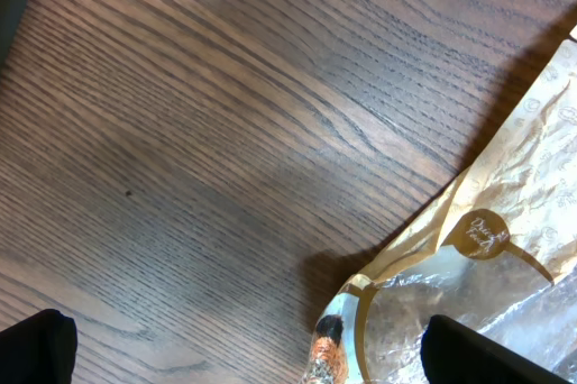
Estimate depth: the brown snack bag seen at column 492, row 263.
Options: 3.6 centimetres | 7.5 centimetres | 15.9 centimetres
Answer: 15.9 centimetres
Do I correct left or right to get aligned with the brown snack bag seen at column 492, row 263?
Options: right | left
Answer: right
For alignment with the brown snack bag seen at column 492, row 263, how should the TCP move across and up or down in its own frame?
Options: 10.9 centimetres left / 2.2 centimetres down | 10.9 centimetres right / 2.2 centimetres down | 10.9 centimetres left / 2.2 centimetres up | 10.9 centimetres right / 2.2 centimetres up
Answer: 10.9 centimetres right / 2.2 centimetres down
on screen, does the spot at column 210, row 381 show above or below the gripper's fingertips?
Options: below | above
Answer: below
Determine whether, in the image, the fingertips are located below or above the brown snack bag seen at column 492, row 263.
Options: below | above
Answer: below
